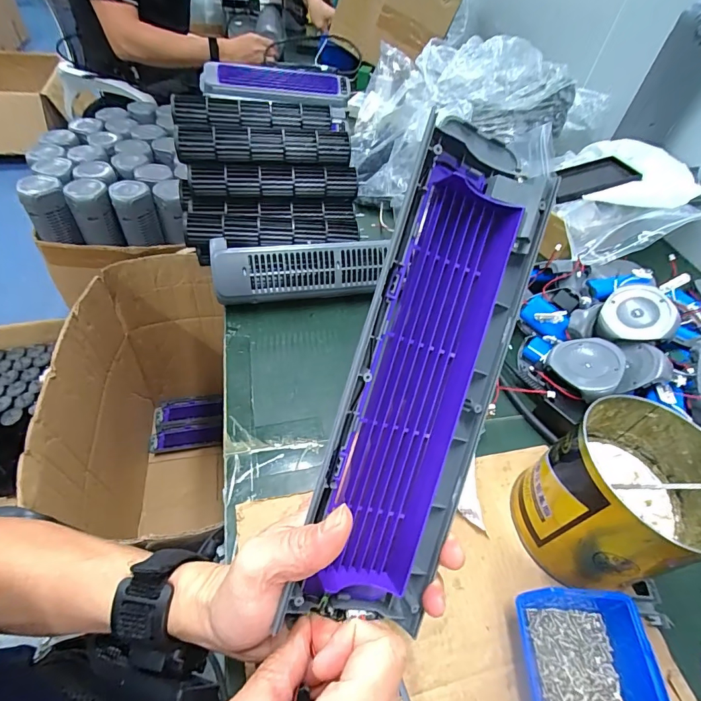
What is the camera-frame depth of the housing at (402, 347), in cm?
22.0
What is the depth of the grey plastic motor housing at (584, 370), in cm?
46.0
